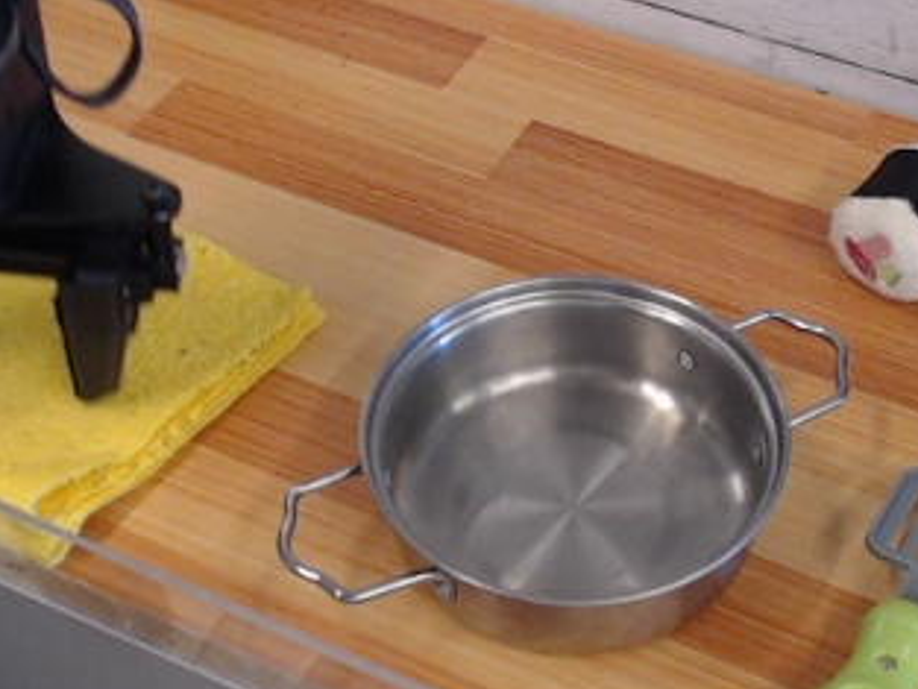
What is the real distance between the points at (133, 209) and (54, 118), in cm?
3.5
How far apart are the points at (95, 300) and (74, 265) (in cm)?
1.0
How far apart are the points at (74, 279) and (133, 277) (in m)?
0.015
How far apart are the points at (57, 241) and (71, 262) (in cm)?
0.8
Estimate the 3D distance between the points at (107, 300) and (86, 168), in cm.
3.1
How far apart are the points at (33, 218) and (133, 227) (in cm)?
2.6
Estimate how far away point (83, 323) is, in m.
0.425
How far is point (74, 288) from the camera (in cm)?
41.5
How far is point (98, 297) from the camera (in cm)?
41.7
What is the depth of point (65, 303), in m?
0.420
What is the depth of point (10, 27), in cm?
37.7
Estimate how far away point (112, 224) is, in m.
0.408
